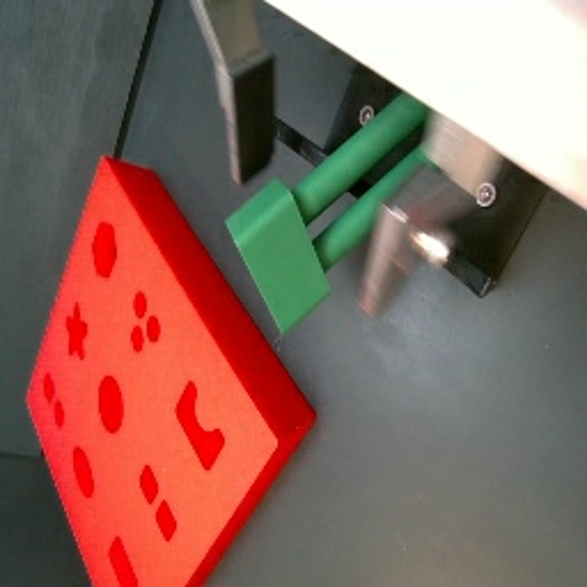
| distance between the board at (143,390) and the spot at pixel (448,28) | 26.5 centimetres |
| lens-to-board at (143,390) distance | 27.2 centimetres |
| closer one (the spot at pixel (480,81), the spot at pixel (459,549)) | The spot at pixel (480,81) |
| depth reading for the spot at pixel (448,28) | 6.6 centimetres |
